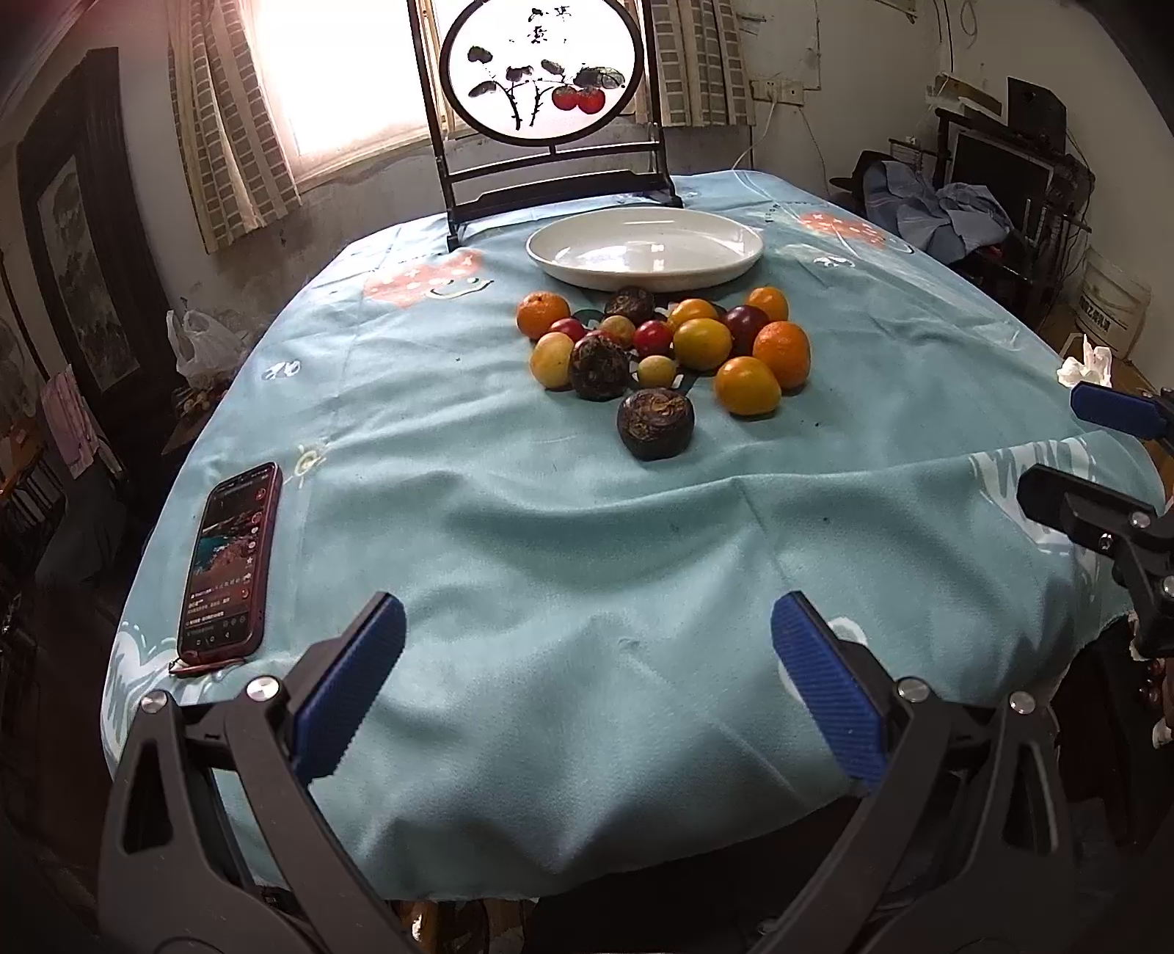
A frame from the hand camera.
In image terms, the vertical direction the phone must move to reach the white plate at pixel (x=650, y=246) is up.
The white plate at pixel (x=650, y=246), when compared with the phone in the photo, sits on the right.
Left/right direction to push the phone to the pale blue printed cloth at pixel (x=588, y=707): right.
